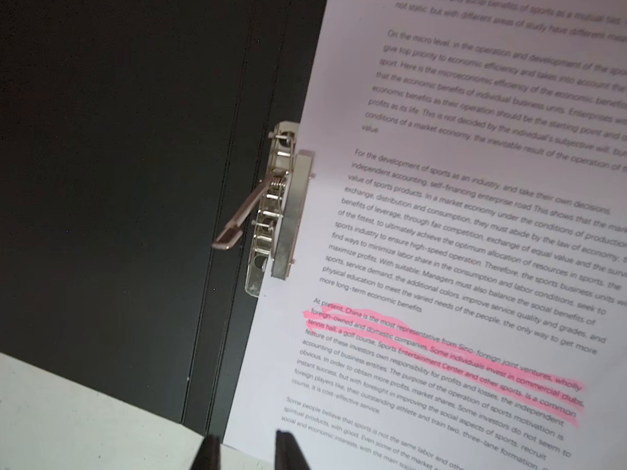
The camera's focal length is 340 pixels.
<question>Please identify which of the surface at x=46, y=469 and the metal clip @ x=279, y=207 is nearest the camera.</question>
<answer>metal clip @ x=279, y=207</answer>
